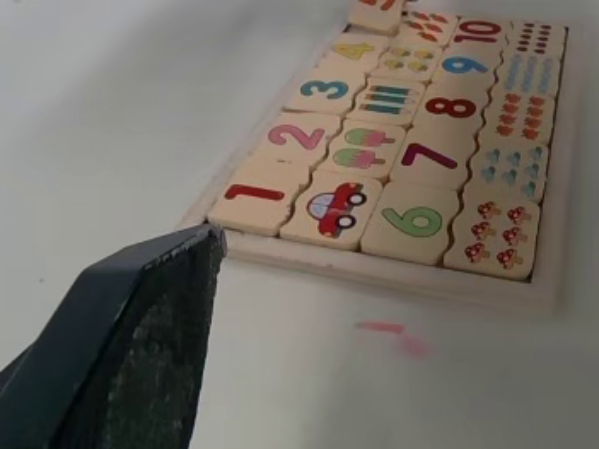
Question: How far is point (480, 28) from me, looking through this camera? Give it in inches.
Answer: Approximately 12.9 in.

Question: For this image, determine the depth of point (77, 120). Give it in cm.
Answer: Approximately 30.1 cm.

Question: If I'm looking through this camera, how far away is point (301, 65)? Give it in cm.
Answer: Approximately 32.1 cm.

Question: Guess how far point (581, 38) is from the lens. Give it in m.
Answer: Approximately 0.319 m.

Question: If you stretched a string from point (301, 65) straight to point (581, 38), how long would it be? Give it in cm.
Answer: Approximately 14.2 cm.

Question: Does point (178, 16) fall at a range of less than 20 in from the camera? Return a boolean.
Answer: True

